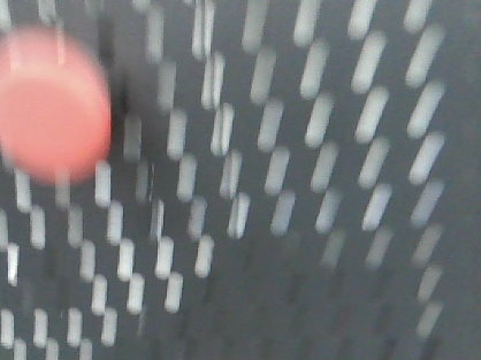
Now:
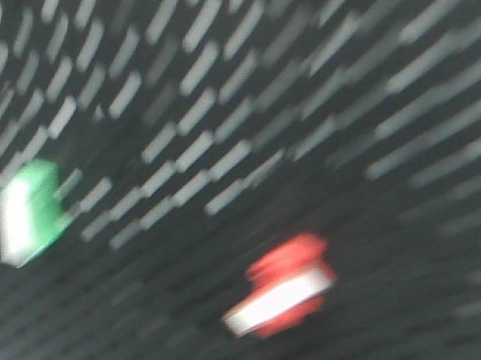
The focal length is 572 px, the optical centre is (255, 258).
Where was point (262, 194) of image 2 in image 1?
[188, 310]
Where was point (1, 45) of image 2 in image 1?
out of view
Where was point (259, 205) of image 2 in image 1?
[189, 320]
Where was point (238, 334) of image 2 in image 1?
out of view
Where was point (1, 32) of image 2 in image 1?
out of view
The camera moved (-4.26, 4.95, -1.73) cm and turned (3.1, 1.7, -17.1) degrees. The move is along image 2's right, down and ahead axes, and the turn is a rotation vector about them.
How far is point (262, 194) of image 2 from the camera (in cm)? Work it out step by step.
In image 1: (188, 310)
Lens distortion: small
With the camera's turn undone = (188, 310) rotated by (-3.1, -1.7, 17.1) degrees = (153, 316)
Shift in y = 316 - 194 = 122 px
Pixels from centre = 316 - 258 = 58 px
Depth = (focal length * move down - pixels from centre * move ahead) / shift = (572 * 4.95 - 58 * (-1.73)) / 122 = (2831.4 - (-100.34)) / 122 = 2931.74 / 122 = 24.0 cm
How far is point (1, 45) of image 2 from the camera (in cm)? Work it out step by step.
In image 1: out of view, so can't triangulate
Depth ~ 25.4 cm
